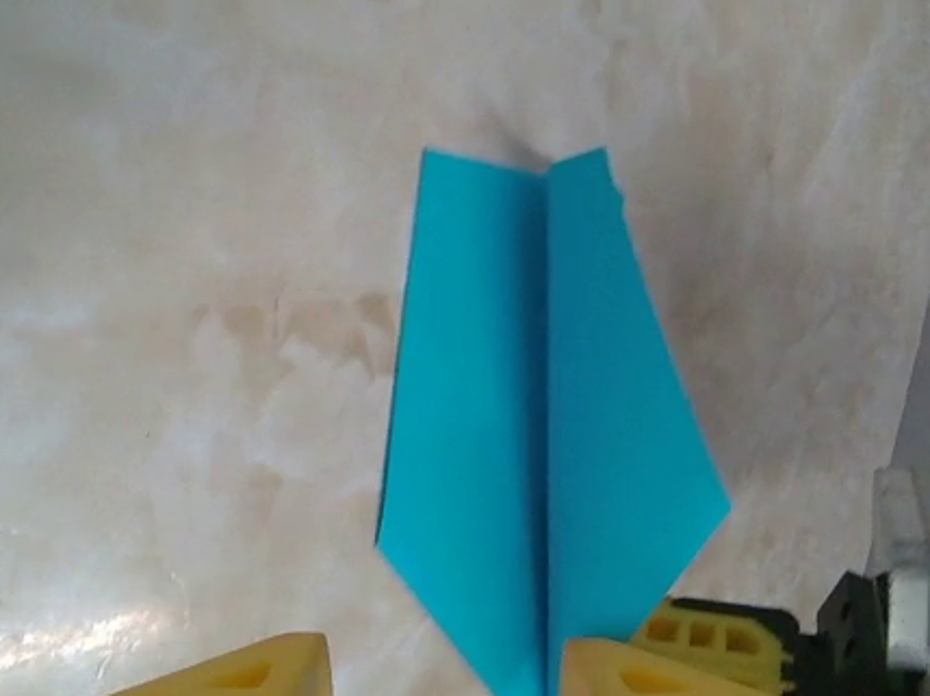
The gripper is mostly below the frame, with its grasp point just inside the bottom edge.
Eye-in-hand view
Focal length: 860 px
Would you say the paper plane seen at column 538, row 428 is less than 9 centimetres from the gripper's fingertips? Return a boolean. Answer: False
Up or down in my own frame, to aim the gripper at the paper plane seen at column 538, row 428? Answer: Down
